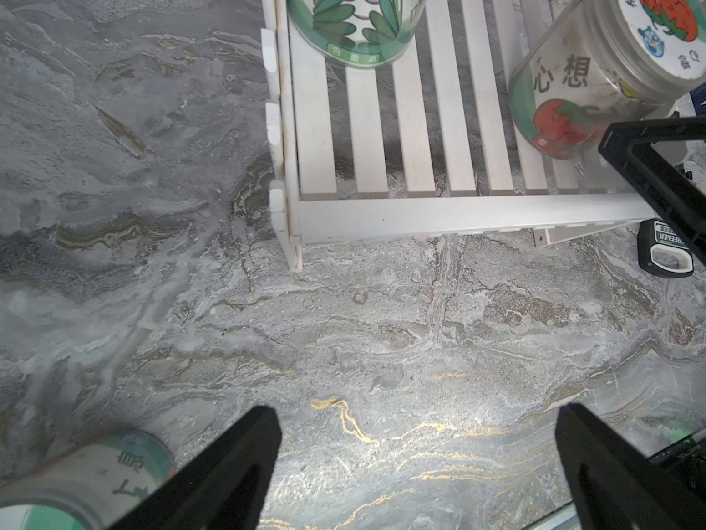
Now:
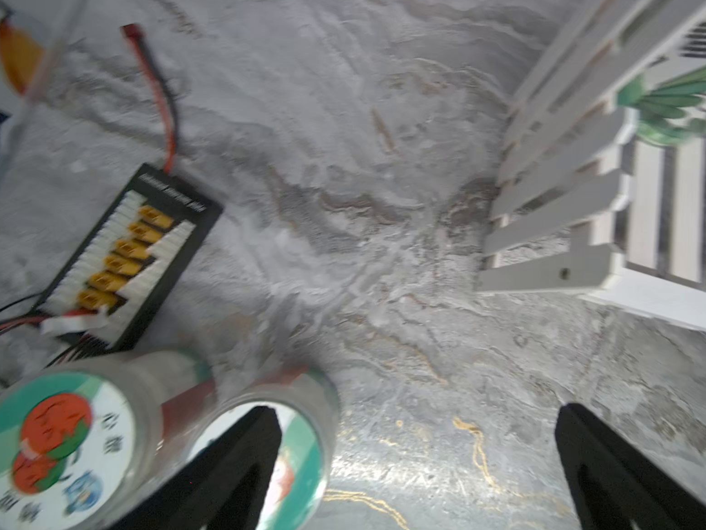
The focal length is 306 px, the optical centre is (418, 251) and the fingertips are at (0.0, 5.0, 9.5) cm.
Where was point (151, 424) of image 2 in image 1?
out of view
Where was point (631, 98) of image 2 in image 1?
[308, 22]
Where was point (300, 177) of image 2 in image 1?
[18, 222]
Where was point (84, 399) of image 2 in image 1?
out of view
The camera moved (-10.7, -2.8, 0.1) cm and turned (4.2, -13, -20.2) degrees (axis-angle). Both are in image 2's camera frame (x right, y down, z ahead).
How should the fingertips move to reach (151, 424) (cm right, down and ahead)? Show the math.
Match in image 1: out of view, so can't triangulate
Estimated depth ~ 17.4 cm
Right of the camera ~ -15.2 cm
Down from the camera ~ 9.3 cm
Offset = (right, down, depth) - fingertips = (-15.2, 9.3, 17.4) - (0.0, 5.0, 9.5) = (-15.2, 4.3, 7.9) cm
Between the fingers? no
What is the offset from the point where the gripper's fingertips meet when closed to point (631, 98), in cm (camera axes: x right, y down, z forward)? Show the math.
Match in image 1: (308, 22)
Lens distortion: small
Without the rotation = (308, 22) rotated by (-4.2, 13, 20.2) degrees = (458, 50)
Disparity in x = 458 - 631 = -173 px
Pixels from centre = 458 - 418 = 40 px
Depth = (focal length * move right - pixels from centre * move ahead) / disparity = (306 * (-10.7) - 40 * 0.1) / (-173) = (-3274.2 - 4) / (-173) = -3278.2 / (-173) = 18.9 cm
Right of the camera ~ 13.2 cm
Down from the camera ~ -8.8 cm
Offset = (right, down, depth) - fingertips = (13.2, -8.8, 18.9) - (0.0, 5.0, 9.5) = (13.2, -13.8, 9.4) cm
Between the fingers? no
